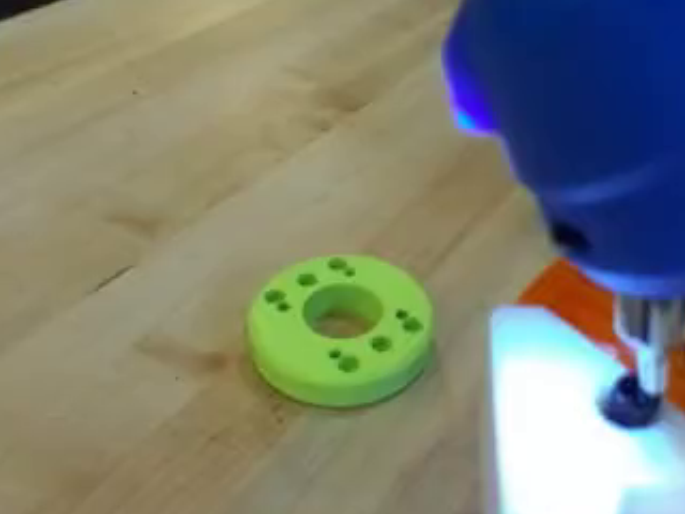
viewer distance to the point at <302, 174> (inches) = 20
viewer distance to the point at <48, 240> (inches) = 18
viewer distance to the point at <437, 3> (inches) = 29
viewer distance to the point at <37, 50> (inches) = 25
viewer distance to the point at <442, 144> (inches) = 21
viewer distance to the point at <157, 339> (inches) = 16
